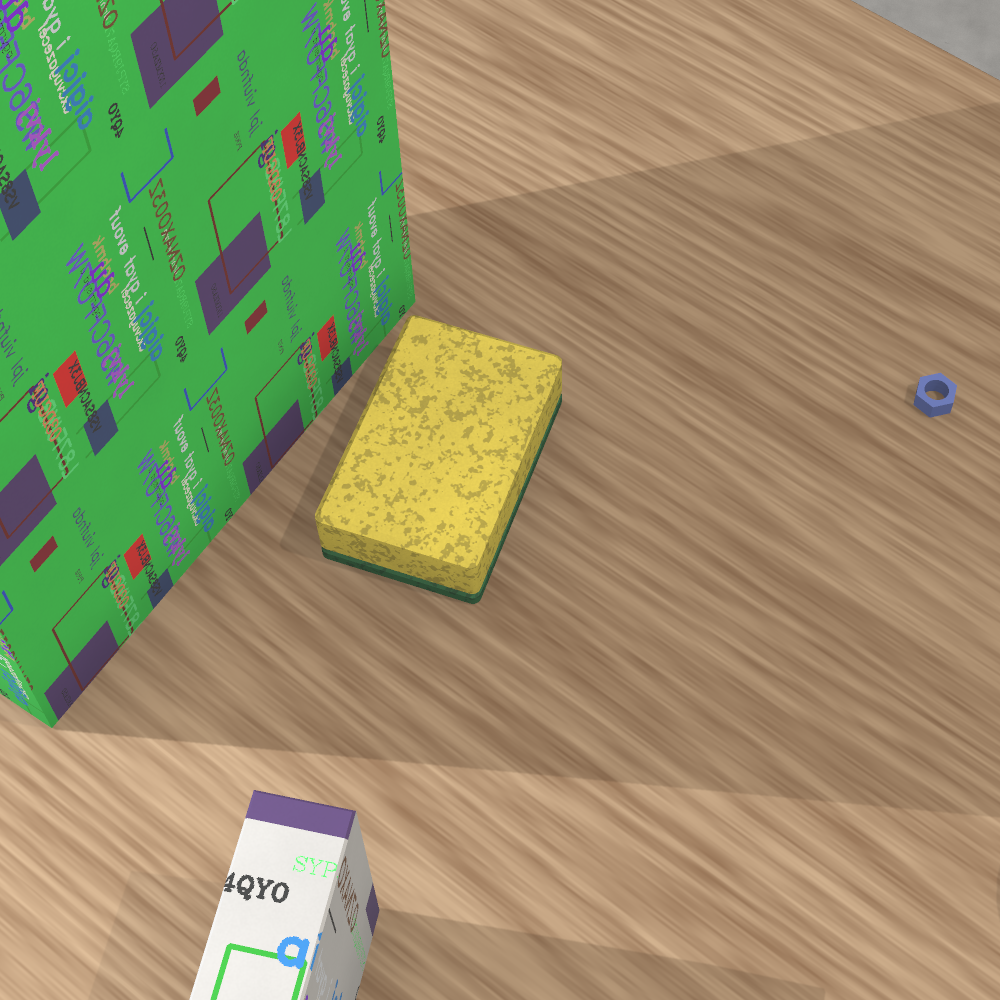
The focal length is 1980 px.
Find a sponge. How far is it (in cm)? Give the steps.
Position in the image: (441, 459)
Edge pixels: (389, 577), (488, 336)
Size in the image = sqrt((488 - 389)^2 + (577 - 336)^2) = 261 px
Actual size: about 8.9 cm
Distance from the camera = focal length * actual size / size in the image = 1980 * 8.9 / 261 = 67.5 cm
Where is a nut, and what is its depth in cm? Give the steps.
Position in the image: (938, 386)
Edge pixels: (930, 417), (940, 373)
Size in the image = sqrt((940 - 930)^2 + (417 - 373)^2) = 45 px
Actual size: about 1.6 cm
Distance from the camera = focal length * actual size / size in the image = 1980 * 1.6 / 45 = 70.4 cm
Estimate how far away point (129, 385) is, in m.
0.564
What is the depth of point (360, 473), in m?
0.642
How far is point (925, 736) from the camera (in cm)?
62.1
